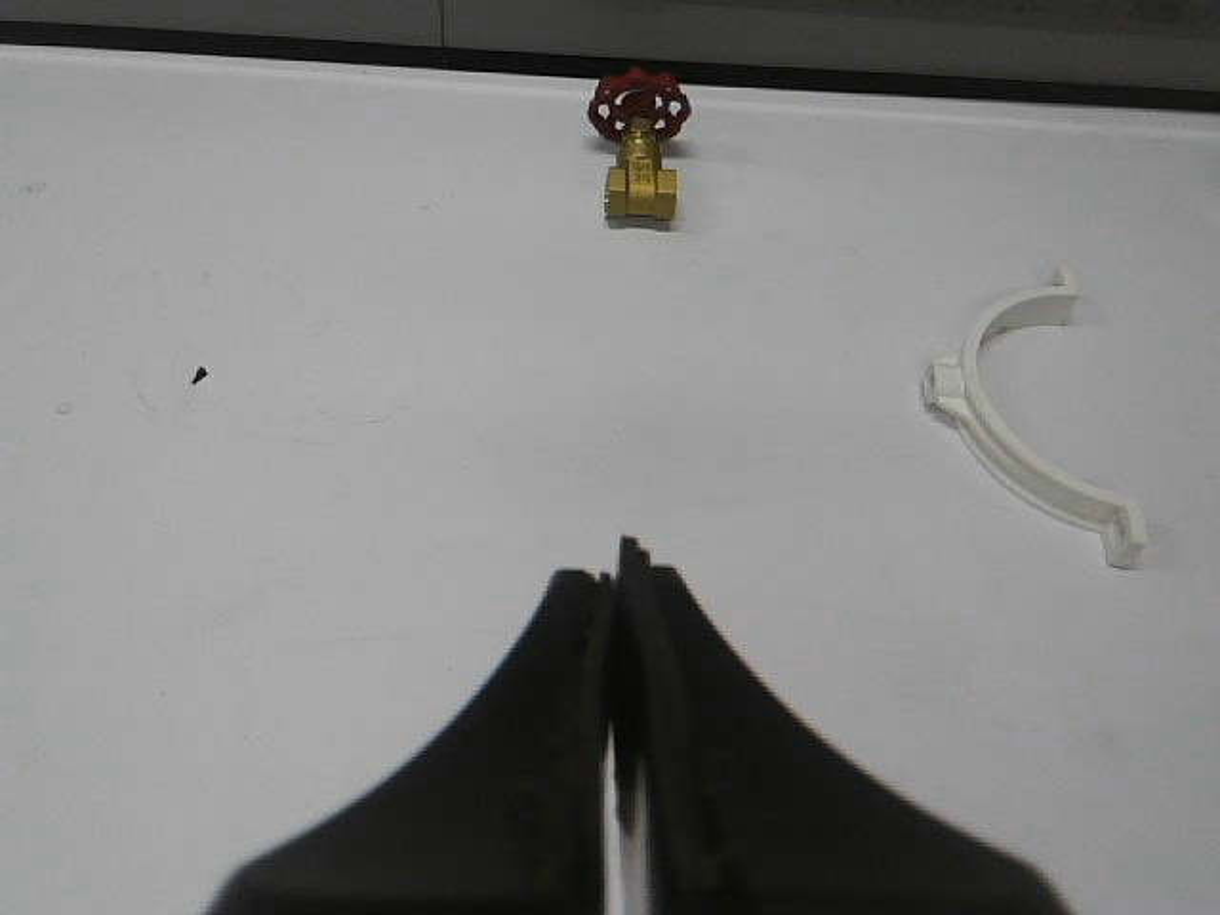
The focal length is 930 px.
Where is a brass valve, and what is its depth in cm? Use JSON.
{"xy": [637, 109], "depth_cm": 47.9}
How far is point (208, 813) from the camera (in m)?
0.291
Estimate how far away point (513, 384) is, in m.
0.401
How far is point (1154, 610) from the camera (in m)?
0.355
